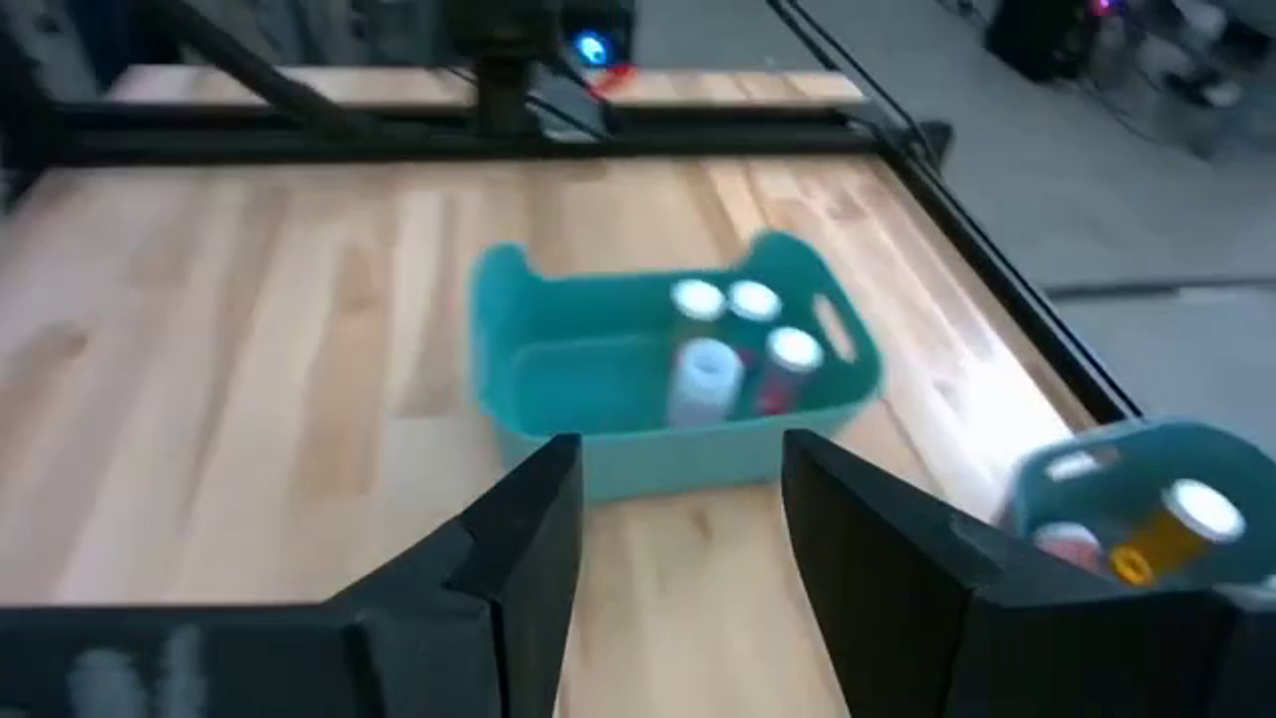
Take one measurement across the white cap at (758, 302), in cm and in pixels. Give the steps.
Real span ≈ 2.9 cm
Endpoints: (730, 302), (780, 302)
Span in the image = 780 − 730 = 50 px
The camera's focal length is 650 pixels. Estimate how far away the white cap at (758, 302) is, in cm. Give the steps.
Depth = focal length × real span / span in the image = 650 × 2.9 / 50 = 37.7 cm
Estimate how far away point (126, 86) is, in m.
0.592
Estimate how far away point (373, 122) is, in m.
0.549
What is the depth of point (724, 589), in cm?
31.2
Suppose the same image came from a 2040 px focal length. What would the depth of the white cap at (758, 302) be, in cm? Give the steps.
Depth = focal length × real span / span in the image = 2040 × 2.9 / 50 = 118.3 cm
